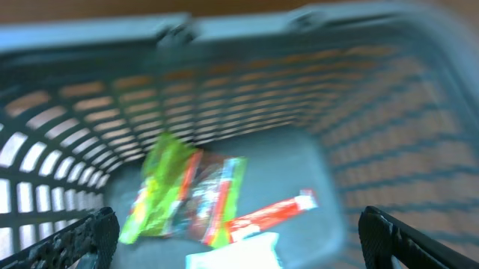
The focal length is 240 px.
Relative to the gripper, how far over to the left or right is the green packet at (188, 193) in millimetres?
left: 76

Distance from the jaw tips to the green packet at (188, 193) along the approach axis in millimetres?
218

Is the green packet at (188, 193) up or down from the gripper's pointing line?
down

